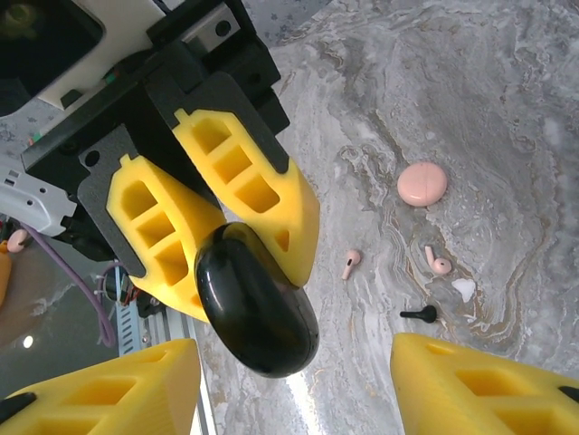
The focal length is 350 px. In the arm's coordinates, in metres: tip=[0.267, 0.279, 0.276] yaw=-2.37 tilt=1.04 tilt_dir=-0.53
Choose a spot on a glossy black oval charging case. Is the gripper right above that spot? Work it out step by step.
Glossy black oval charging case: at (262, 316)
Going straight down, the gripper lands at: (294, 351)
Gap right in the image ≈ -0.004 m
Gap up in the image ≈ 0.007 m
Image right, in the arm's axes = (cos(yaw), sin(yaw)) = (cos(-2.37), sin(-2.37)) = (-0.717, -0.697)
Image up, in the arm's axes = (-sin(yaw), cos(yaw)) = (0.697, -0.717)
Move = gap right × image right + gap up × image up = -0.004 × (-0.717, -0.697) + 0.007 × (0.697, -0.717) = (0.008, -0.002) m
Target = tip + move = (0.267, 0.279) + (0.008, -0.002) = (0.275, 0.277) m
Length of the move = √(0.008² + (-0.002)²) = 0.008 m
Lined up (within 0.02 m)? 0.008 < 0.02, so yes
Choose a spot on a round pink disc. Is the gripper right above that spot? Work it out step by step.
Round pink disc: at (422, 180)
Going straight down, the gripper lands at: (294, 351)
Gap right in the image ≈ 0.040 m
Gap up in the image ≈ 0.201 m
Image right, in the arm's axes = (cos(yaw), sin(yaw)) = (cos(-2.37), sin(-2.37)) = (-0.717, -0.697)
Image up, in the arm's axes = (-sin(yaw), cos(yaw)) = (0.697, -0.717)
Move = gap right × image right + gap up × image up = 0.040 × (-0.717, -0.697) + 0.201 × (0.697, -0.717) = (0.111, -0.172) m
Target = tip + move = (0.267, 0.279) + (0.111, -0.172) = (0.378, 0.107) m
Length of the move = √(0.111² + (-0.172)²) = 0.205 m
Lined up (within 0.02 m)? 0.205 ≥ 0.02, so no
